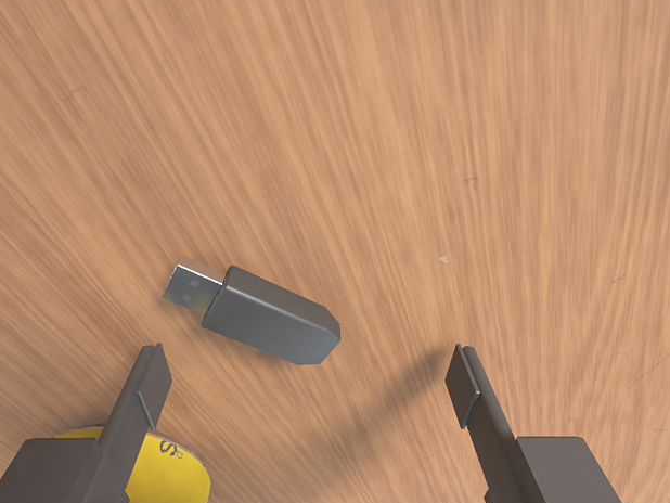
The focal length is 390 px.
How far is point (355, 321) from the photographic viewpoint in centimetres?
11.5

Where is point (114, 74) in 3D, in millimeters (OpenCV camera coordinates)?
(-44, -35, 77)

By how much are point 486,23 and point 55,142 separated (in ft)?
0.30

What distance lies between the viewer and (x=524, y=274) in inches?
4.25

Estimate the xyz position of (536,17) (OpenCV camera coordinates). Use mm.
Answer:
(37, -43, 76)

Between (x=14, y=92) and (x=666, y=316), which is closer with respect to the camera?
(x=14, y=92)

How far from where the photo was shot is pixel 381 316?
0.373 feet

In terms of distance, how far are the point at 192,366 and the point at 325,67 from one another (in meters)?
0.10

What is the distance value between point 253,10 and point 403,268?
6.7cm

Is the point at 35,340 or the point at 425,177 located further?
the point at 35,340

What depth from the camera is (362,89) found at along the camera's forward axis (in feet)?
0.27

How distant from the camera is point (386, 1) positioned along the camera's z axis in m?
0.07

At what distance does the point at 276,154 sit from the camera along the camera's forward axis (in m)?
0.09

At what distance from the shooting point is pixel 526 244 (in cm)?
10.3

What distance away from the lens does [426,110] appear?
84 millimetres

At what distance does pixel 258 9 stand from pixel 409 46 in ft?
0.10
